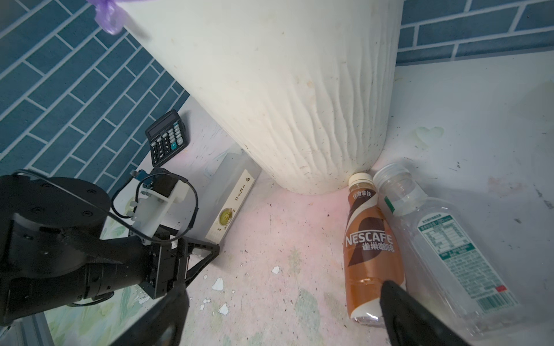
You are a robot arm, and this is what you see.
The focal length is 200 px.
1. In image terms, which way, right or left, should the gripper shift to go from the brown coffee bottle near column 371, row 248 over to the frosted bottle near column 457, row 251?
right
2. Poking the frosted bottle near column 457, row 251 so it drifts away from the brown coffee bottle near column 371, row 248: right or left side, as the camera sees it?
left
